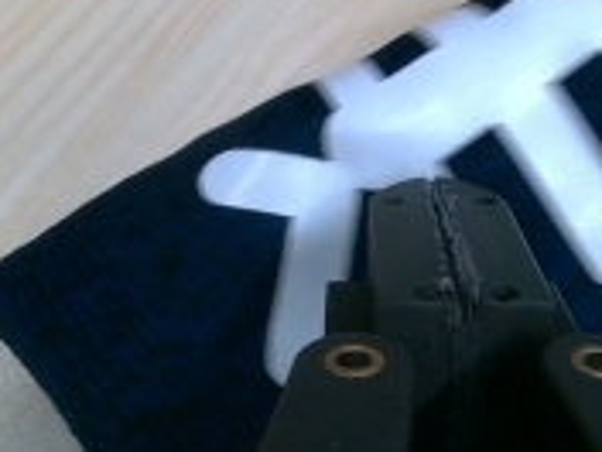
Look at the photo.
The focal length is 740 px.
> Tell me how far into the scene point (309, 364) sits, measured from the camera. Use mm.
about 73 millimeters
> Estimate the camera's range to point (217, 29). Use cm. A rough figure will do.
about 17 centimeters
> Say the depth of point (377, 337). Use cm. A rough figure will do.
about 8 centimeters
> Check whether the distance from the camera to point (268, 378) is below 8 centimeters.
no
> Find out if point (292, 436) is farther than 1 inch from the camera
yes
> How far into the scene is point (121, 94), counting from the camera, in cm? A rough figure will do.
about 16 centimeters
